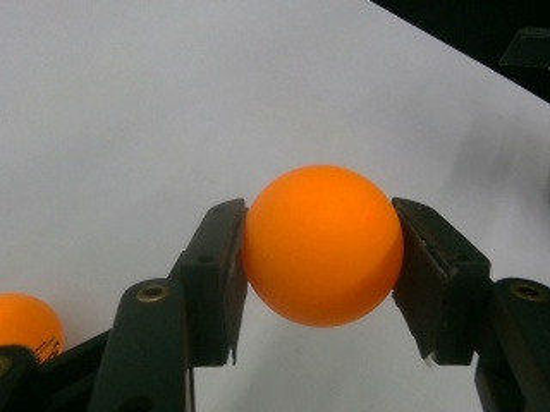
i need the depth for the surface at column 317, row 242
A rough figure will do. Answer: about 70 mm
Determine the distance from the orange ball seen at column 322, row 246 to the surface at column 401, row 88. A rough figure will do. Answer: about 329 mm
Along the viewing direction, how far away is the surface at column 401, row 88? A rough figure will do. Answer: about 355 mm
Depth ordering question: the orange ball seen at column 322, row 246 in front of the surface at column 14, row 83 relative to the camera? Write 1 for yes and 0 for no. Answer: 1
